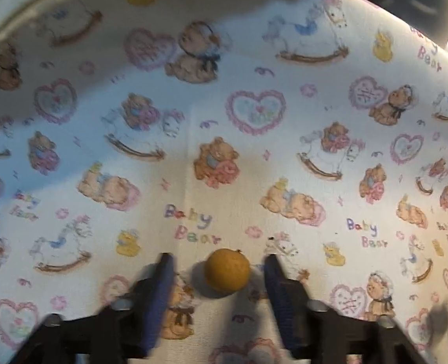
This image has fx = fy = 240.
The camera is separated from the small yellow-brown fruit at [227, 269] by 11.0 cm.
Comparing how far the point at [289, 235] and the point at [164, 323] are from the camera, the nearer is the point at [164, 323].
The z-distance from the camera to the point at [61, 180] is 15.1 cm.
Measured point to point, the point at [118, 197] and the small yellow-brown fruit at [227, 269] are 9.1 cm apart.
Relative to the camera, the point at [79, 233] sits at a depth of 13.1 cm.
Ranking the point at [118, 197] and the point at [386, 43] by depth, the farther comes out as the point at [118, 197].
